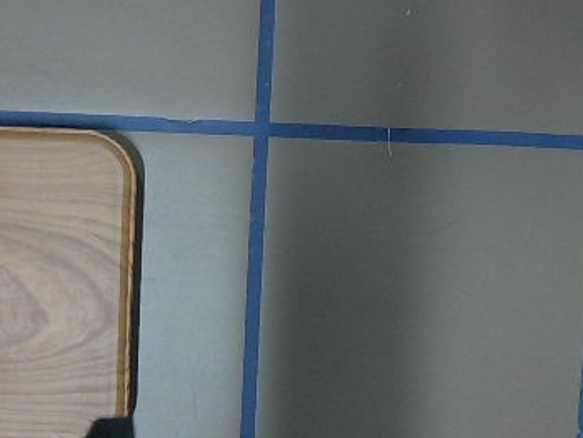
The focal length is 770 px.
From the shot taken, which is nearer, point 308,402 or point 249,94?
point 249,94

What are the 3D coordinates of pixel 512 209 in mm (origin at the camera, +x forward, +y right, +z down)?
(540, 155, -7)

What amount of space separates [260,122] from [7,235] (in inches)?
7.32

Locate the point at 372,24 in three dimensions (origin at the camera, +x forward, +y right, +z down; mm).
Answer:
(515, 55, -133)

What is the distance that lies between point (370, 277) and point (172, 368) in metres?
0.151

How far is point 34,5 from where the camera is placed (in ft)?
1.650

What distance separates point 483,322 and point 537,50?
0.195 metres

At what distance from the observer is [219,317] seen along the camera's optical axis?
54.2cm

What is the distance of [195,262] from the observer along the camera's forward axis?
0.535 meters

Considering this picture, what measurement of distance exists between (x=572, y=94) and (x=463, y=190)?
10.2 centimetres

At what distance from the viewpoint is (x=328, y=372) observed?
0.552 metres

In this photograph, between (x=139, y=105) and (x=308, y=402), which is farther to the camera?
(x=308, y=402)

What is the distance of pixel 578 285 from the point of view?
0.551m

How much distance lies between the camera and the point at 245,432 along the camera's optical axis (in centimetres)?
55.6

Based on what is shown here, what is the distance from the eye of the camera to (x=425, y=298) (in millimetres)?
547

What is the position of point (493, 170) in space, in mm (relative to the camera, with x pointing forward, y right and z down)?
(535, 142, -34)

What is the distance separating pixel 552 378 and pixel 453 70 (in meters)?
0.232

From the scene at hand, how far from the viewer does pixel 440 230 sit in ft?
1.772

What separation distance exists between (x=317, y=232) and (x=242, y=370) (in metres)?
0.110

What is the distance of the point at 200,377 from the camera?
54.8 centimetres

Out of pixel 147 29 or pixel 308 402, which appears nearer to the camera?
pixel 147 29
